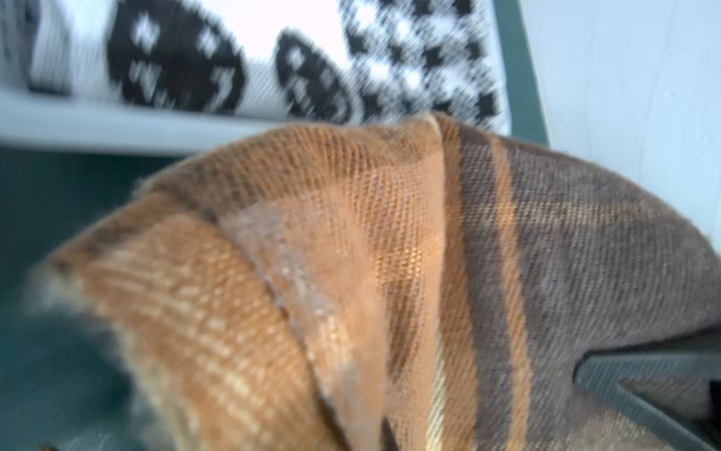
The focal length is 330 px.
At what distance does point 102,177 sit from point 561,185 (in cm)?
23.8

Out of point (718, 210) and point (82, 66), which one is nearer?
point (82, 66)

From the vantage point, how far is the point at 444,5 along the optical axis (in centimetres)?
27.7

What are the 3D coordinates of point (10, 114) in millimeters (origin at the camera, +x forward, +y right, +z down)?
(97, -109, -32)

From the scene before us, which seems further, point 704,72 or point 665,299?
point 704,72

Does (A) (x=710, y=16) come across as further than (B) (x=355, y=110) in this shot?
Yes

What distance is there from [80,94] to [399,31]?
214 mm

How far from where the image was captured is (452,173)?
4.58 inches

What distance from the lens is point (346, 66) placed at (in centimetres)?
22.1

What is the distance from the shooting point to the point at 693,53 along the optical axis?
1.625ft

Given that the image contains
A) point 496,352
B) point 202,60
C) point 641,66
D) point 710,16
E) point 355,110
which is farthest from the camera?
point 641,66

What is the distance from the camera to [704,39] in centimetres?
48.6

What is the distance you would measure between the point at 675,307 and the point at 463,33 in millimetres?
233

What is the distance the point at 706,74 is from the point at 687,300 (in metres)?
0.560

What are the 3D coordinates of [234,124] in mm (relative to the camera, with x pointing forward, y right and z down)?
(145, -57, -42)

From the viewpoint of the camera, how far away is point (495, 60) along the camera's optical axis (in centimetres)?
28.2

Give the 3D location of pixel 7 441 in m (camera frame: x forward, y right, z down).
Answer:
(0.151, -0.172, 0.099)

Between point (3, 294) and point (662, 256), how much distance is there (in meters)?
0.297

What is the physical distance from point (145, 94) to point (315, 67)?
10.0cm

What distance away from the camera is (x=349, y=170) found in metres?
0.082

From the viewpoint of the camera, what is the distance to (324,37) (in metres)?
0.212

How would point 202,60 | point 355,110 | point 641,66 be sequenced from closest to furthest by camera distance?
point 202,60
point 355,110
point 641,66

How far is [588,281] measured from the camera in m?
0.125
